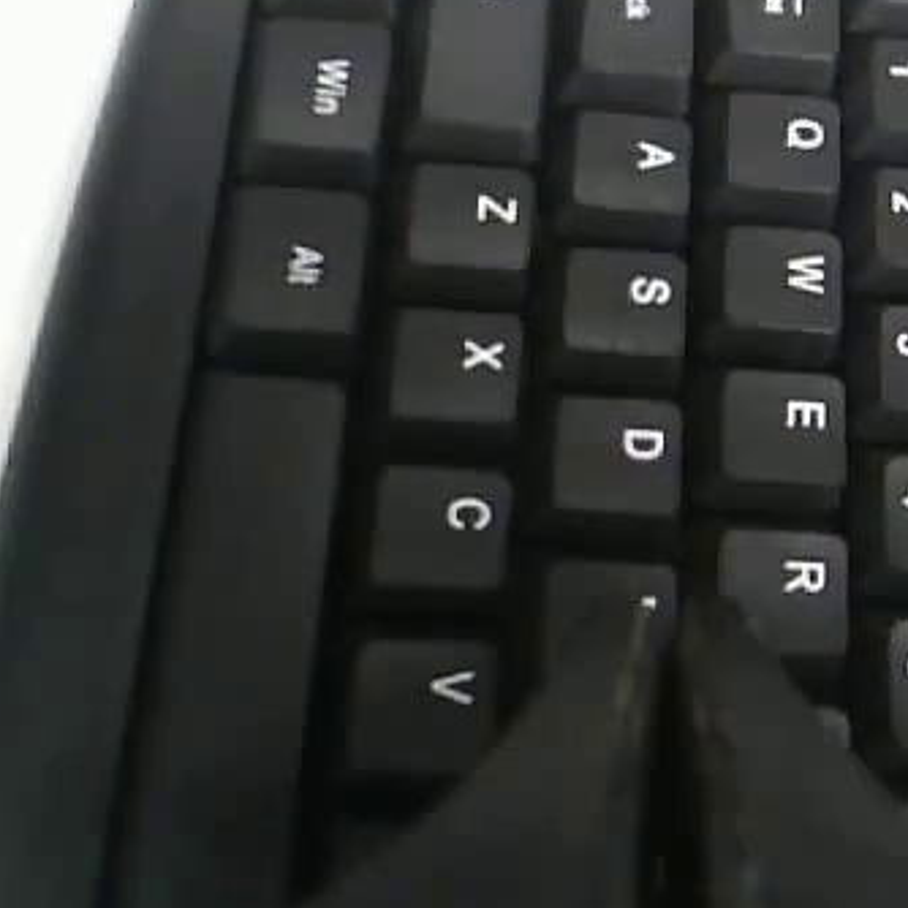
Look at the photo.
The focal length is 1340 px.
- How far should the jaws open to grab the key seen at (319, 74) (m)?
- I'd say 0.016 metres.
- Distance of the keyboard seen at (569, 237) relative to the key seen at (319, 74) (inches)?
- About 1.4 inches.
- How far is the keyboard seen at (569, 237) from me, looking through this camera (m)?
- Around 0.162 metres.
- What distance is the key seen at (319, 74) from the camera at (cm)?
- Depth: 16.4 centimetres.
